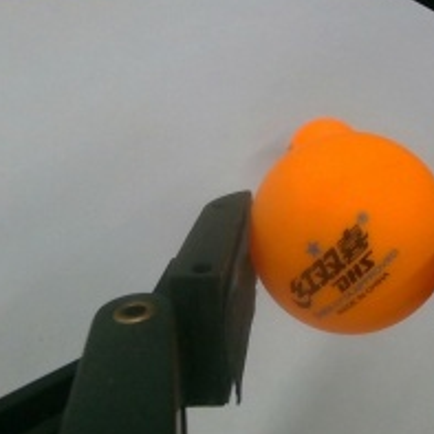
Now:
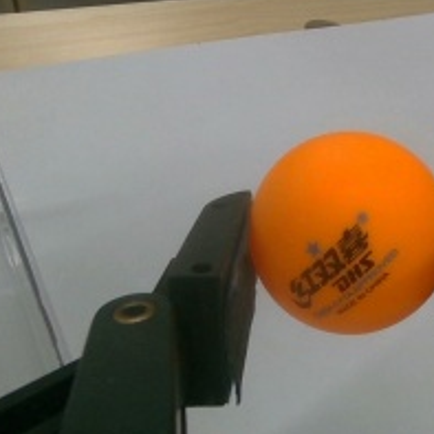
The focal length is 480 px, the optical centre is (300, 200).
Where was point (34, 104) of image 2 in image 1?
out of view
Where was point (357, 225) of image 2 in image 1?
moved
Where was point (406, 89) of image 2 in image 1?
[155, 45]
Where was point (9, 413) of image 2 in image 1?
on the gripper
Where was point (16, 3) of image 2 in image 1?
out of view
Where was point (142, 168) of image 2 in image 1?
out of view
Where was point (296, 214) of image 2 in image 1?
moved
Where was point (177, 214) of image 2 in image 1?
out of view
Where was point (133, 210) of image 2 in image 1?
out of view
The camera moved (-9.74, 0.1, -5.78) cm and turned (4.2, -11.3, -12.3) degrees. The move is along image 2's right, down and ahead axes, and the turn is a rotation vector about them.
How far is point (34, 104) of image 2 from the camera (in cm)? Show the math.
In image 1: out of view, so can't triangulate
Depth: about 27.9 cm
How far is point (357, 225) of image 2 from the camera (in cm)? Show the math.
In image 1: it moved, so can't triangulate
Depth: about 6.9 cm
